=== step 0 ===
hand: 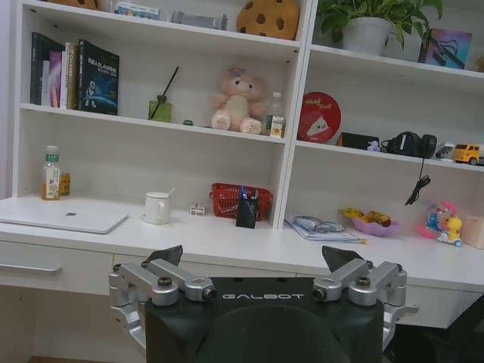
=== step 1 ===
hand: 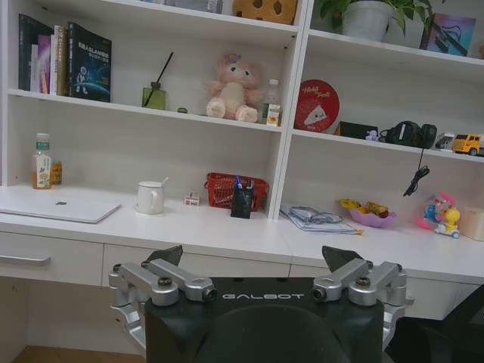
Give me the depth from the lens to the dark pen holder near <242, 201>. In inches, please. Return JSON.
{"answer_in": 42.4}
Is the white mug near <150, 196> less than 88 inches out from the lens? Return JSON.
{"answer": true}
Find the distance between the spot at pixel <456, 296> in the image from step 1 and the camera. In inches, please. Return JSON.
{"answer_in": 33.3}
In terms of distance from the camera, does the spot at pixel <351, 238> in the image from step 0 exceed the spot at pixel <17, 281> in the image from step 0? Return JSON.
{"answer": true}
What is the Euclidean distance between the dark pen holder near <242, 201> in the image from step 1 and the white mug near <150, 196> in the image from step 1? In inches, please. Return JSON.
{"answer_in": 12.7}
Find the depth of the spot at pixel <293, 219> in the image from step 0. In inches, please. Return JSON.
{"answer_in": 47.2}
